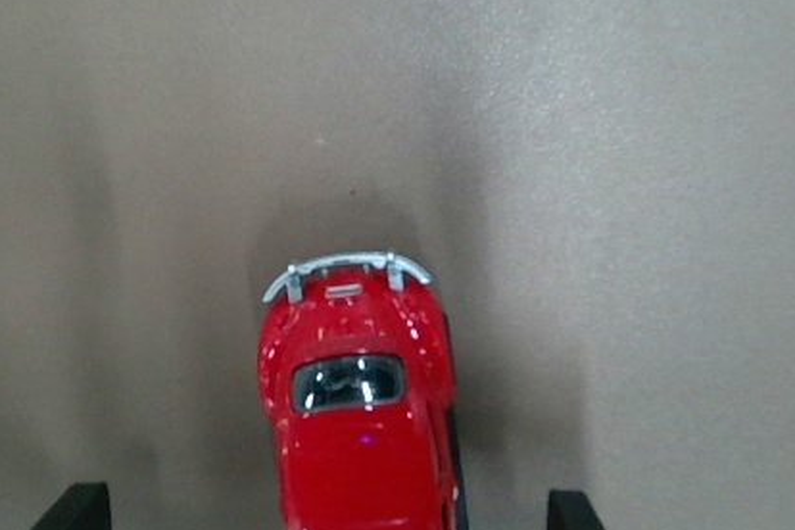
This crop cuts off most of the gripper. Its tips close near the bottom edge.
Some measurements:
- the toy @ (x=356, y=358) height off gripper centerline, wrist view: Up 38 mm
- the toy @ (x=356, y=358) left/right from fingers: Right 5 mm
